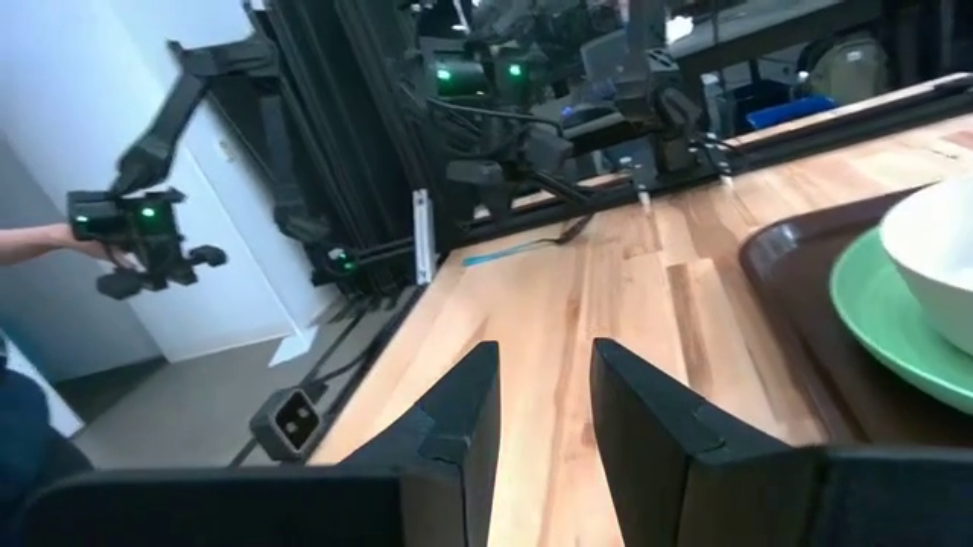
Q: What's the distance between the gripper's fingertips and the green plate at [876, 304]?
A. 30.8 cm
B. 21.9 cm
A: A
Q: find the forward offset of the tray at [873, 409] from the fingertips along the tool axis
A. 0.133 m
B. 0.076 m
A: A
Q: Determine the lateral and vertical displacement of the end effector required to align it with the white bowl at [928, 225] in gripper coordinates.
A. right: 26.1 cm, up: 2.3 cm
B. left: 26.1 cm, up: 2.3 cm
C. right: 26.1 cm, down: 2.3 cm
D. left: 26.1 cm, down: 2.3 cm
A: C
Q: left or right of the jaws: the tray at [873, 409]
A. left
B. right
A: B
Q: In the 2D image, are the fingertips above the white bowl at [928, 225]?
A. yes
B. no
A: B
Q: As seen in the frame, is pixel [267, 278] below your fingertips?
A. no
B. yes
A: A
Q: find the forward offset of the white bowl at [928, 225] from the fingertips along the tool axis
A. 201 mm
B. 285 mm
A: A
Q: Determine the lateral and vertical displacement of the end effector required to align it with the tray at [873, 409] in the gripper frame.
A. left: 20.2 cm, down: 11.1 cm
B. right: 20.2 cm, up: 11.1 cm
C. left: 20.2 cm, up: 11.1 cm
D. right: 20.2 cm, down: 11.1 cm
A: D
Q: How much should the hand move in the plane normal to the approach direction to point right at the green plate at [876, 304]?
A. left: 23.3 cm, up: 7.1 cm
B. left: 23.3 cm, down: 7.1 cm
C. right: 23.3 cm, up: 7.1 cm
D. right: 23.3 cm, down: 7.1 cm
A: D
